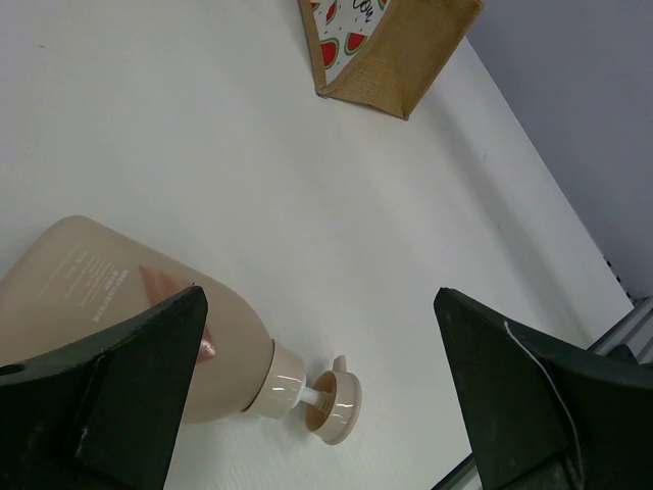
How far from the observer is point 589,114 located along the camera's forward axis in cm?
69.9

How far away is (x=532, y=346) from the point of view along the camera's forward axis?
9.0 centimetres

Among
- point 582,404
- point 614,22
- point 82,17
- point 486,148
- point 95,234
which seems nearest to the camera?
point 582,404

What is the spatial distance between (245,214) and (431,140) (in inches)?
12.12

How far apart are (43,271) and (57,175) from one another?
0.370 ft

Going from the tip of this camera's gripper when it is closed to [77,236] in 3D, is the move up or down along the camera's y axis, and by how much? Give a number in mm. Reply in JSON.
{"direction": "up", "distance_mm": 26}

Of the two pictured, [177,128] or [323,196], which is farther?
[323,196]

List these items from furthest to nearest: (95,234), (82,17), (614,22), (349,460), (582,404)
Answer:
(614,22)
(82,17)
(349,460)
(95,234)
(582,404)

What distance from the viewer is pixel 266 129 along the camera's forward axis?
387 millimetres

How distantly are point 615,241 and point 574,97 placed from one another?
269 millimetres

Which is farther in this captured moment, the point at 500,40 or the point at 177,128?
the point at 500,40

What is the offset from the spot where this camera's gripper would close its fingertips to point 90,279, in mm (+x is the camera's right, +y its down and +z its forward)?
(-116, -4, 47)

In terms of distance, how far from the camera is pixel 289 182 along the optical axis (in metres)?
0.372

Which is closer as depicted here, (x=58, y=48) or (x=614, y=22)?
(x=58, y=48)

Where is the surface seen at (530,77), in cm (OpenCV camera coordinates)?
(39.1, -33.2, 76.2)

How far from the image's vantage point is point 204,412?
0.699ft

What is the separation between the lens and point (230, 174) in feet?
1.122

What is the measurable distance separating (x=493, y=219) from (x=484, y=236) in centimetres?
4.2

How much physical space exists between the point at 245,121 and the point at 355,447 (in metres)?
0.297

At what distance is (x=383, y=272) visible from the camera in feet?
1.255

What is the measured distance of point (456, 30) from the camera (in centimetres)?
42.2

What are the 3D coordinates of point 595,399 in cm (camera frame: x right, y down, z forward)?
(4.3, 2.4, 6.3)

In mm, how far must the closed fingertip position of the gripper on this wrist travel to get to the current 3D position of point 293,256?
191

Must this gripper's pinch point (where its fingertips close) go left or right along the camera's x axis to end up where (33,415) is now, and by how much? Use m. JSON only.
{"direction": "left", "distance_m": 0.045}

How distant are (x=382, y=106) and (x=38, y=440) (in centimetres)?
47.8

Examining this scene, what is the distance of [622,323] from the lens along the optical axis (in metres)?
0.580

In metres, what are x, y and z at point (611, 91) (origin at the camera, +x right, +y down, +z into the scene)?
(0.482, -0.267, 0.668)
